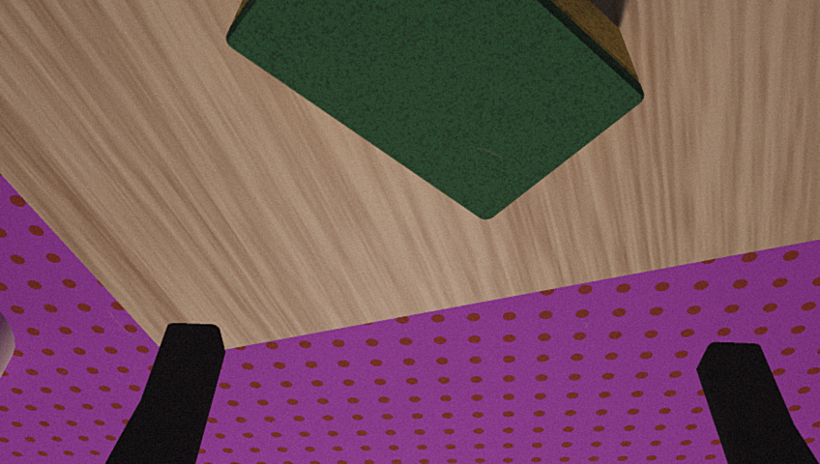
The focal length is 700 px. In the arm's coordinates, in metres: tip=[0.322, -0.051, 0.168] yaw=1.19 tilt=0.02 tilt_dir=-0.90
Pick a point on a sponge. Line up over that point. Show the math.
Sponge: at (452, 81)
Spot straight below the gripper: (455, 89)
Offset right in the image ≈ -0.001 m
Offset up in the image ≈ 0.002 m
Image right, in the arm's axes = (cos(yaw), sin(yaw)) = (cos(1.19), sin(1.19)) = (0.372, 0.928)
Image up, in the arm's axes = (-sin(yaw), cos(yaw)) = (-0.928, 0.372)
Move = offset right * image right + offset up * image up = -0.001 * (0.372, 0.928) + 0.002 * (-0.928, 0.372) = (-0.002, 0.000) m
Goal = tip + move = (0.322, -0.051) + (-0.002, 0.000) = (0.320, -0.051) m
Distance to move = sqrt((-0.002)^2 + 0.000^2) = 0.002 m
Already lined up (within 0.02 m)? 0.002 < 0.02, so yes
